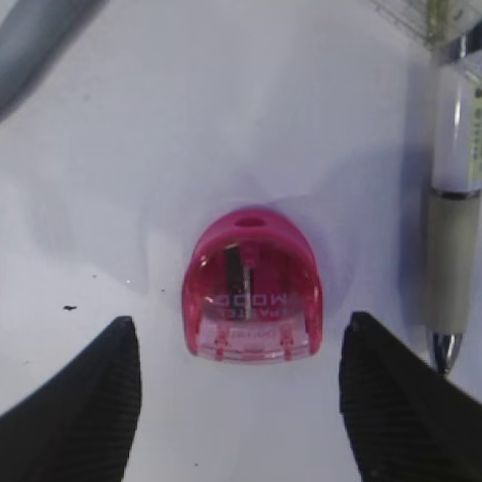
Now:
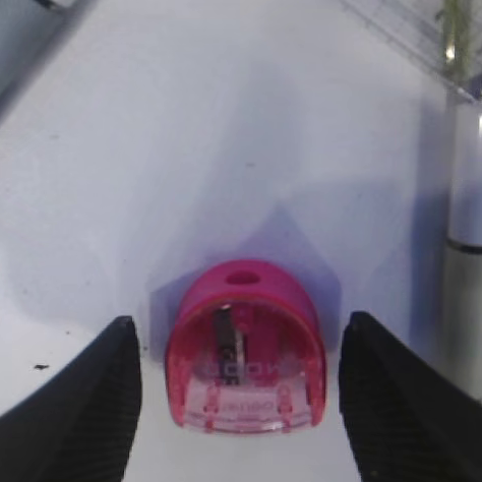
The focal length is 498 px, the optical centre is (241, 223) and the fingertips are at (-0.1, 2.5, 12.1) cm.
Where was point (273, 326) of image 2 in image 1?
[276, 262]
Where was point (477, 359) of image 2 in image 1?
[457, 296]
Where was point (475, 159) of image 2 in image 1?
[454, 114]
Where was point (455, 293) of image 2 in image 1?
[437, 237]
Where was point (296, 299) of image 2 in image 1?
[297, 239]
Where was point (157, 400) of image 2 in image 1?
[173, 336]
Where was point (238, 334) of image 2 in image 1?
[246, 269]
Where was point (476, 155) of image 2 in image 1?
[455, 111]
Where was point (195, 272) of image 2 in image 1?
[208, 220]
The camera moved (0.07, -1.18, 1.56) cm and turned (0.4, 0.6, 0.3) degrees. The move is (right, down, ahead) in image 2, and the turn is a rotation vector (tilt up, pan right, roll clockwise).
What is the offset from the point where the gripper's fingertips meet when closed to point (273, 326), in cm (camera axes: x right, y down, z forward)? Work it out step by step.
Same point in image 1: (276, 262)
Lens distortion: small
Without the rotation = (276, 262) rotated by (-0.4, -0.6, -0.3) degrees = (271, 265)
Shift in y = 265 − 326 = -61 px
Pixels from centre = 265 − 223 = 42 px
Depth = (focal length × move down − pixels from centre × move ahead) / shift = (498 × (-1.18) − 42 × 1.56) / (-61) = (-587.64 − 65.52) / (-61) = -653.16 / (-61) = 10.7 cm
Right of the camera = (x − centre x) × depth / focal length = (273 − 241) × 10.7 / 498 = 0.7 cm
Down from the camera = (y − centre y) × depth / focal length = (326 − 223) × 10.7 / 498 = 2.2 cm
From the fingertips = (right, down, depth) − fingertips = (0.7, 2.2, 10.7) − (-0.1, 2.5, 12.1) = (0.8, -0.3, -1.4) cm
If I closed now, would that point be between the fingertips? yes
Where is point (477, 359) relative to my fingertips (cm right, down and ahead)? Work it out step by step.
Same point in image 1: (457, 296)
Lens distortion: small
Without the rotation = (457, 296) rotated by (-0.4, -0.6, -0.3) degrees = (451, 298)
Shift in y = 298 − 359 = -61 px
Pixels from centre = 298 − 223 = 75 px
Depth = (focal length × move down − pixels from centre × move ahead) / shift = (498 × (-1.18) − 75 × 1.56) / (-61) = (-587.64 − 117) / (-61) = -704.64 / (-61) = 11.6 cm
Right of the camera = (x − centre x) × depth / focal length = (477 − 241) × 11.6 / 498 = 5.5 cm
Down from the camera = (y − centre y) × depth / focal length = (359 − 223) × 11.6 / 498 = 3.2 cm
From the fingertips = (right, down, depth) − fingertips = (5.5, 3.2, 11.6) − (-0.1, 2.5, 12.1) = (5.6, 0.7, -0.5) cm
If I closed now, would that point be between the fingertips? no
